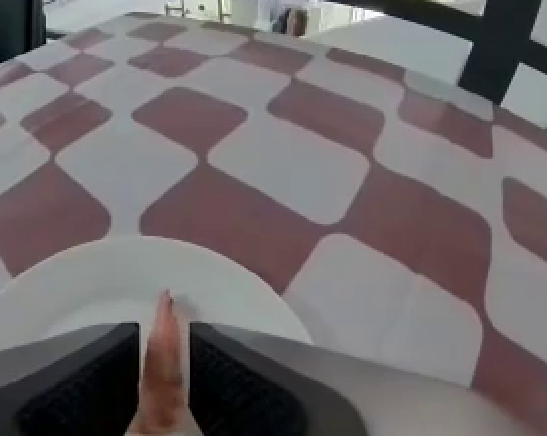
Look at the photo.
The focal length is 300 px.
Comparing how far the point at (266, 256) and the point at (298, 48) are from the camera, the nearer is the point at (266, 256).
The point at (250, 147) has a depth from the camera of 0.193 m.
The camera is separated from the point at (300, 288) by 0.139 m.
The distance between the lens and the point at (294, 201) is 0.169 m.
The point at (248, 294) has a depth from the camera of 0.125 m.
